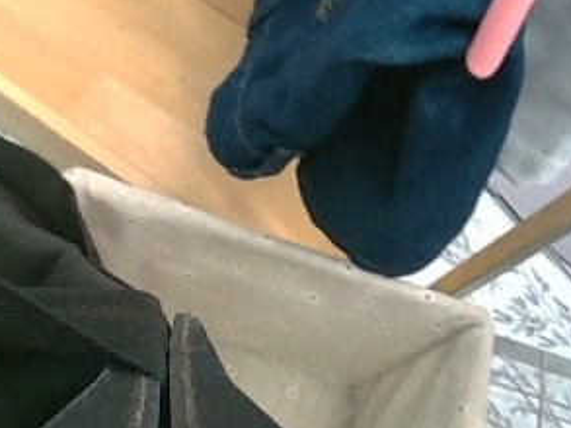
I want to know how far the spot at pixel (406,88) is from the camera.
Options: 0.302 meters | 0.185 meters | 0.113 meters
0.302 meters
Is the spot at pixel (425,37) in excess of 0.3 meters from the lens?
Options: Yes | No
No
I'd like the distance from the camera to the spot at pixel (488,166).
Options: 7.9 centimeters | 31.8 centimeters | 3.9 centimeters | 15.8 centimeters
31.8 centimeters
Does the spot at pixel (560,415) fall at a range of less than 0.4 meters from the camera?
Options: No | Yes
No
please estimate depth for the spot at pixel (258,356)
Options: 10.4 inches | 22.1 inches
22.1 inches
